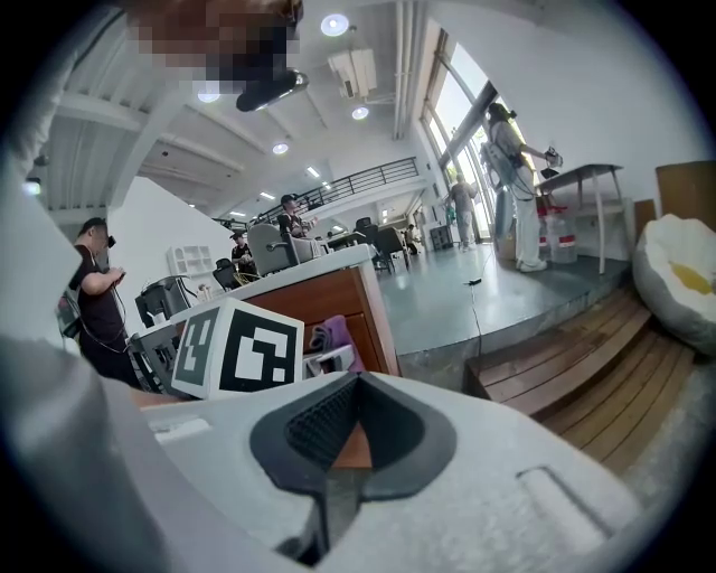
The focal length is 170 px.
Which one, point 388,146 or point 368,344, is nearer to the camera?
point 368,344

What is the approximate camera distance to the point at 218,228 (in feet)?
12.32

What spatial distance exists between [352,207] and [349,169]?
144.2cm

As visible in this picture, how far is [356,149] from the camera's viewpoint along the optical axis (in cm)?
516.1

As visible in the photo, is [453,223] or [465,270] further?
[453,223]

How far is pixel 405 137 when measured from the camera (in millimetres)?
4988

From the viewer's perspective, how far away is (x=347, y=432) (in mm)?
90

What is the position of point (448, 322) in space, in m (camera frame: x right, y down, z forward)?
(0.480, 0.194, 0.860)

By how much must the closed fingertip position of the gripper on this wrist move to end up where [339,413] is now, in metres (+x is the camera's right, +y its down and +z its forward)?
(-0.005, 0.020, -0.023)

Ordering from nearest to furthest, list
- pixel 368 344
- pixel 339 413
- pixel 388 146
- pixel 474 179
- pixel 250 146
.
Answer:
pixel 339 413, pixel 368 344, pixel 474 179, pixel 250 146, pixel 388 146

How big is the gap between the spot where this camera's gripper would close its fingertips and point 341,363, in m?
0.09

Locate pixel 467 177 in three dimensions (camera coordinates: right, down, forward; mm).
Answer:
(2729, -2827, 3465)

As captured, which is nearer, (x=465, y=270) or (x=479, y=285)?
(x=479, y=285)

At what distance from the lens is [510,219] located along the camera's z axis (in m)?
1.14

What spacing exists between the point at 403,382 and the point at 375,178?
22.578ft

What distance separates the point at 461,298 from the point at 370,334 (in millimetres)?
1112

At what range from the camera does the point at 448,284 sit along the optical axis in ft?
5.07

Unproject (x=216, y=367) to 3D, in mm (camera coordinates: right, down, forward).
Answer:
(-86, 48, 78)

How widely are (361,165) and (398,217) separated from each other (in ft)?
7.90

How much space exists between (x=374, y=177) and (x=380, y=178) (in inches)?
9.88

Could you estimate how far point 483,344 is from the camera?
64.4 centimetres

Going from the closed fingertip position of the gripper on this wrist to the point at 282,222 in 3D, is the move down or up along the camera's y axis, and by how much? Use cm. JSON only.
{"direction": "up", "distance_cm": 29.5}

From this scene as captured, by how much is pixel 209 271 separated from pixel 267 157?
438.3cm

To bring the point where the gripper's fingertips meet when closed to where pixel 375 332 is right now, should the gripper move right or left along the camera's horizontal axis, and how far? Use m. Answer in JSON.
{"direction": "right", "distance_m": 0.031}

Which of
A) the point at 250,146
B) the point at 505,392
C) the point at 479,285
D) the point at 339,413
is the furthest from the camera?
the point at 250,146

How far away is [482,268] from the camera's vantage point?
1721 millimetres

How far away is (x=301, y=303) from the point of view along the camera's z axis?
0.27 m
